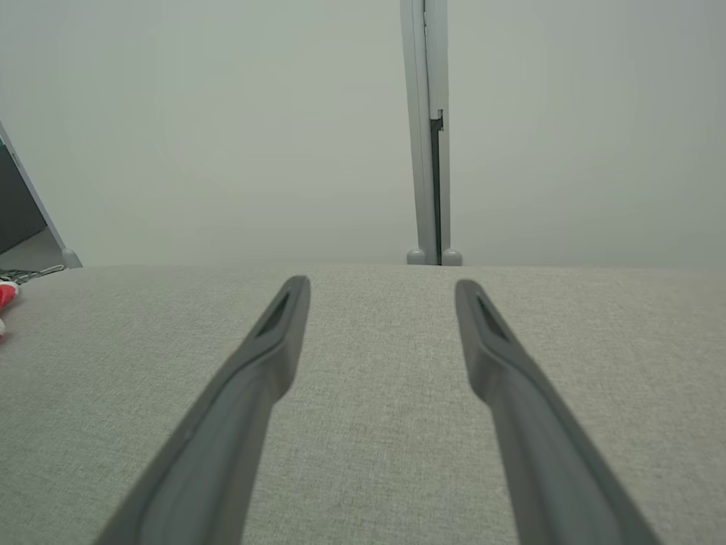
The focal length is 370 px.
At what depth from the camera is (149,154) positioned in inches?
31.49

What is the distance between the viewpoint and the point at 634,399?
0.760 feet

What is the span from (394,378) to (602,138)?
52.3 cm

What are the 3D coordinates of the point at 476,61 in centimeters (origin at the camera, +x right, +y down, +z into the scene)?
(17.1, -32.0, 54.2)

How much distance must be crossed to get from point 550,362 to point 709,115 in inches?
20.27

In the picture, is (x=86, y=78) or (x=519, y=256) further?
(x=86, y=78)

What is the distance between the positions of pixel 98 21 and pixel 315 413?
837 mm

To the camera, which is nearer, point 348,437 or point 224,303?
point 348,437

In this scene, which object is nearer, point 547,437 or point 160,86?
point 547,437

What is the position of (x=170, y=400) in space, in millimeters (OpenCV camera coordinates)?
(-148, 99, 291)

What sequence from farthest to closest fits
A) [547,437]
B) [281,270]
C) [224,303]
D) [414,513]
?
[281,270] > [224,303] > [414,513] > [547,437]

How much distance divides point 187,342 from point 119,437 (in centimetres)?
10.1

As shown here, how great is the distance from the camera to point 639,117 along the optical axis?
0.51m

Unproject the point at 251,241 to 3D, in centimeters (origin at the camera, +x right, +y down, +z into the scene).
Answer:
(-24.9, -6.9, 84.2)

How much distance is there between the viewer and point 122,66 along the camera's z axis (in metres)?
0.71

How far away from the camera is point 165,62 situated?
68.5 centimetres

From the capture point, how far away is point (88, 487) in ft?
0.78

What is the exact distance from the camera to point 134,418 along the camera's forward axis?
0.28 m

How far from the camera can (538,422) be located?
62mm

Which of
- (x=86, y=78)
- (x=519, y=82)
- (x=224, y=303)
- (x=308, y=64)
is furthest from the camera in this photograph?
(x=86, y=78)

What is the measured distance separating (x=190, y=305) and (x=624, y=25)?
666 mm

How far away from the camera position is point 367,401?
261mm

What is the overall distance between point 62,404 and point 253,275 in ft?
0.76
